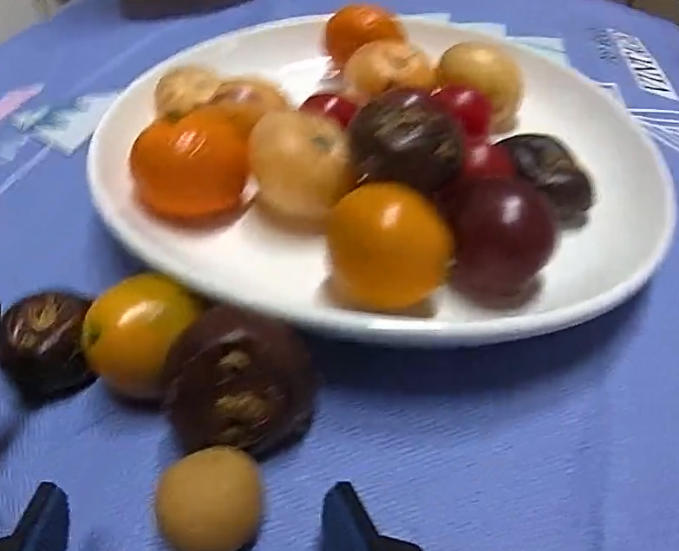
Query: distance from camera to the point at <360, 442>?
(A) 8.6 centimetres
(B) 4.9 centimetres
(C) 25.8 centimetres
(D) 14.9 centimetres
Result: D
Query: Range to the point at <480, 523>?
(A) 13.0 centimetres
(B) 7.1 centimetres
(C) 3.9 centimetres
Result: A
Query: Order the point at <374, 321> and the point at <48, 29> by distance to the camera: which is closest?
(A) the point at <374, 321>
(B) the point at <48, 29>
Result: A
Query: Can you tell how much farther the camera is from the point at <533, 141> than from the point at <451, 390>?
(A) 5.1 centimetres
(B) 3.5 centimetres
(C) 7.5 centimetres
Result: A
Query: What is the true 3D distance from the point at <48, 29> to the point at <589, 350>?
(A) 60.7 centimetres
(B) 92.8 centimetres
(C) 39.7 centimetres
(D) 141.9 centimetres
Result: A
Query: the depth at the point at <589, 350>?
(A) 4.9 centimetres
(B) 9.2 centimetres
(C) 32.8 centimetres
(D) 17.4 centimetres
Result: D
